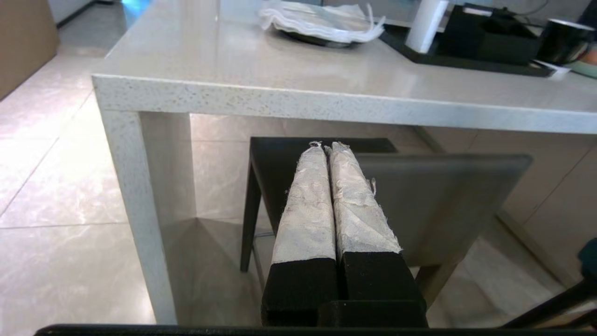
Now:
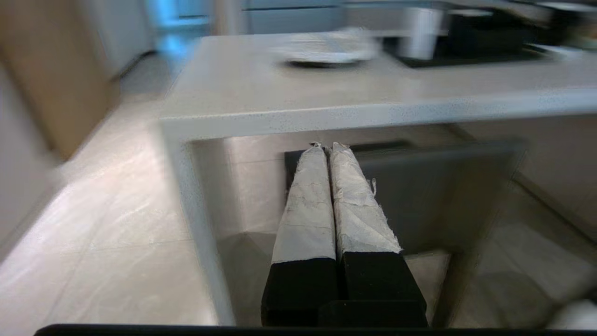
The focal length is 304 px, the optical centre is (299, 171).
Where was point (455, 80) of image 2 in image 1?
[460, 82]
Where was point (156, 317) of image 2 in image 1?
[80, 311]
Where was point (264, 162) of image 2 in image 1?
[223, 143]
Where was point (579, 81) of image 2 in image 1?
[578, 102]
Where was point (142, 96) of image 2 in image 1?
[86, 50]
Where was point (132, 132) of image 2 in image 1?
[70, 91]
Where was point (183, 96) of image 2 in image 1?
[135, 50]
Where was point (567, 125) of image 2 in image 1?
[525, 142]
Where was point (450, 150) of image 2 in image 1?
[456, 161]
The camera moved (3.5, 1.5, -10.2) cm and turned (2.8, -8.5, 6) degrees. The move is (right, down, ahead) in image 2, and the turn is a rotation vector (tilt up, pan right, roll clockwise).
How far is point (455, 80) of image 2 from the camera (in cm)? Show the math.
Same point in image 1: (460, 82)
Lens distortion: small
Corrected for the turn = (460, 82) rotated by (-2.8, 8.5, -6) degrees = (509, 70)
Shift in x = 509 - 455 = 54 px
Pixels from centre = 509 - 299 = 210 px
Depth = (focal length * move right - pixels from centre * move ahead) / shift = (304 * 3.5 - 210 * (-10.2)) / 54 = (1064 - (-2142)) / 54 = 3206 / 54 = 59.4 cm
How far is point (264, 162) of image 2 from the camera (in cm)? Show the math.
Same point in image 1: (223, 143)
Lens distortion: small
Corrected for the turn = (223, 143) rotated by (-2.8, 8.5, -6) degrees = (268, 164)
Shift in x = 268 - 264 = 4 px, too small to triangulate
Estimated depth ≈ 191.9 cm
